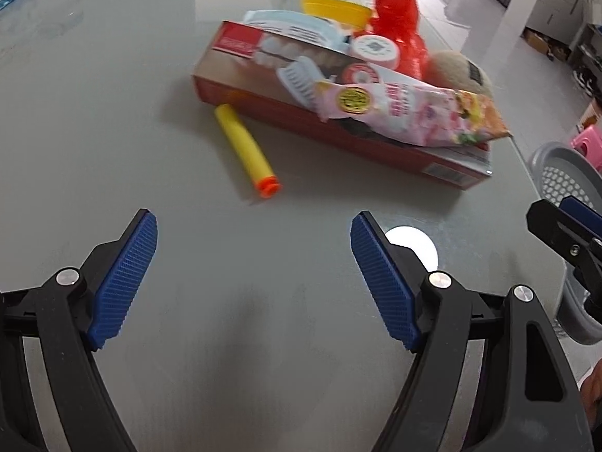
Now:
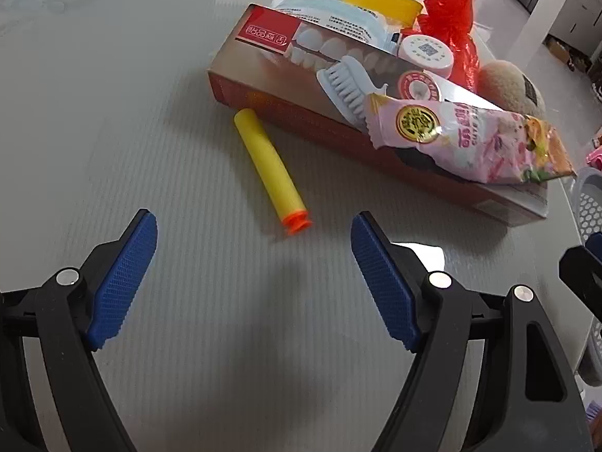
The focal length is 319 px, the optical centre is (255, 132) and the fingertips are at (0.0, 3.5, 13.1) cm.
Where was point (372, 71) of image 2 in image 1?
[322, 66]
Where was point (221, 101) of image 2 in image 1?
[204, 100]
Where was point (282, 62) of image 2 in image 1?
[250, 65]
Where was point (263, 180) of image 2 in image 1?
[241, 159]
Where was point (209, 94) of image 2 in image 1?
[194, 94]
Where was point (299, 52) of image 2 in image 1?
[262, 56]
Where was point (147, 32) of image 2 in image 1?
[138, 47]
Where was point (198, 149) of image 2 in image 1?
[186, 141]
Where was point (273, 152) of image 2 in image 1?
[248, 136]
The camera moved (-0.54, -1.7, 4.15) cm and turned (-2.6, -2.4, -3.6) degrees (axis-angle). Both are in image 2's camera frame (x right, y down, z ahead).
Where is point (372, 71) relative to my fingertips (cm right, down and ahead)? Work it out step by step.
Match in image 1: (322, 66)
Lens distortion: too large to triangulate
Depth by eye: about 15.2 cm
Right of the camera: about 6.0 cm
Down from the camera: about -3.1 cm
Offset = (right, down, depth) - fingertips = (6.0, -3.1, 15.2) - (0.0, 3.5, 13.1) = (6.0, -6.6, 2.1) cm
Between the fingers? no
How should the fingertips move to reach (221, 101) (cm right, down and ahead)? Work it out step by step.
Match in image 1: (204, 100)
Lens distortion: small
Without the rotation = (204, 100) rotated by (2.6, 2.4, 3.6) degrees = (220, 83)
Parallax in y = 83 - 101 = -18 px
Pixels from centre = 83 - 132 = -49 px
Depth = (focal length * move down - pixels from centre * move ahead) / parallax = (319 * (-1.7) - (-49) * 4.15) / (-18) = (-542.3 - (-203.35)) / (-18) = -338.95 / (-18) = 18.8 cm
Right of the camera = (x - centre x) * depth / focal length = (221 - 255) * 18.8 / 319 = -2.0 cm
Down from the camera = (y - centre y) * depth / focal length = (101 - 132) * 18.8 / 319 = -1.8 cm
Offset = (right, down, depth) - fingertips = (-2.0, -1.8, 18.8) - (0.0, 3.5, 13.1) = (-2.0, -5.3, 5.7) cm
Between the fingers? no
